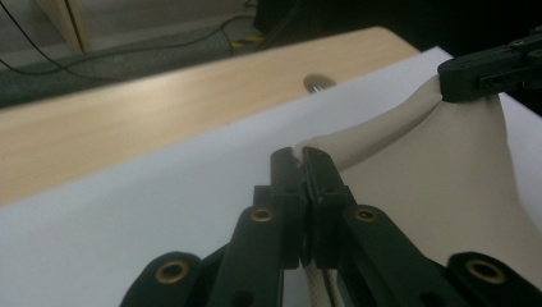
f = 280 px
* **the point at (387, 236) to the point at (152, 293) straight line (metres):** 0.051
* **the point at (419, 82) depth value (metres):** 0.360
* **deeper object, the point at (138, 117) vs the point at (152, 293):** point at (138, 117)
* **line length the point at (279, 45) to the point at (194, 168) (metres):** 1.333
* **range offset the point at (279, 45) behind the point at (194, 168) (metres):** 1.206
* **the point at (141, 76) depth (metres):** 1.157
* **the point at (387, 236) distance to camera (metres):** 0.063
